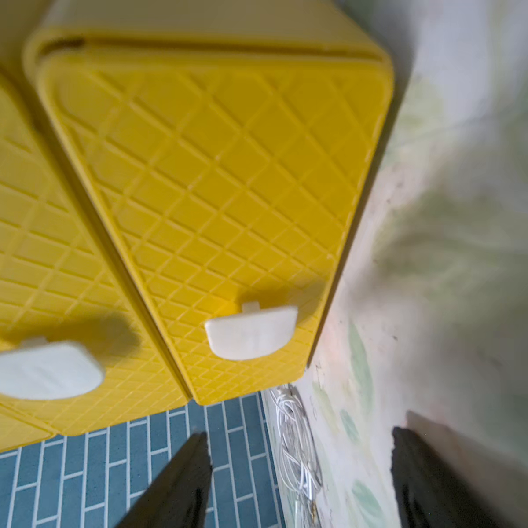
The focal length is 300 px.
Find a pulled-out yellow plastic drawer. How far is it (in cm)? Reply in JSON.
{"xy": [216, 108], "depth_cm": 6.1}
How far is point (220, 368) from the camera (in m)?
0.157
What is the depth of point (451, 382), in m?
0.070
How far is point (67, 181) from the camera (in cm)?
6.8
